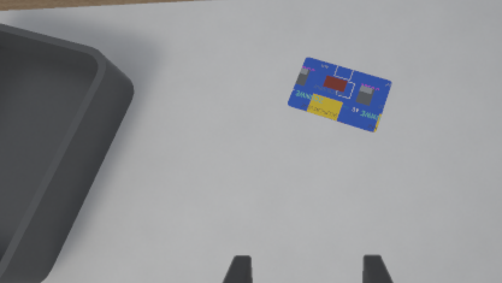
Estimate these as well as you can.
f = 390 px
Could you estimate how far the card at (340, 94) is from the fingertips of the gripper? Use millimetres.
270 mm.

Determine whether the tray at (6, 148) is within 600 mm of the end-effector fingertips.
Yes.

